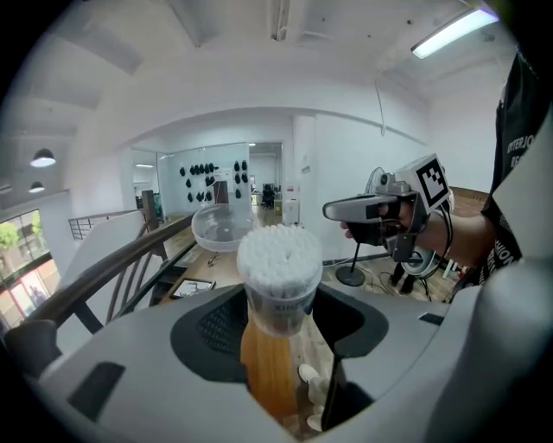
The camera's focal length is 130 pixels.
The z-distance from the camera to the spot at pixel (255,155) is 18.9 ft.
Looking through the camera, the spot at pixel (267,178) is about 20.1 ft away.
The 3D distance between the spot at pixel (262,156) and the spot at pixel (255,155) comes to 1.1 ft.
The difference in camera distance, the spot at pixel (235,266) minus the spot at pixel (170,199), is -8.1 ft.
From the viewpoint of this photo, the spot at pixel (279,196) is 20.0 ft away.
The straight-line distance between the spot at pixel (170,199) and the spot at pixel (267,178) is 13.7 ft.
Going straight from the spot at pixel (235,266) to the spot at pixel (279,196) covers 18.1 ft.
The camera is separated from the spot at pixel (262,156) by 19.0 ft.
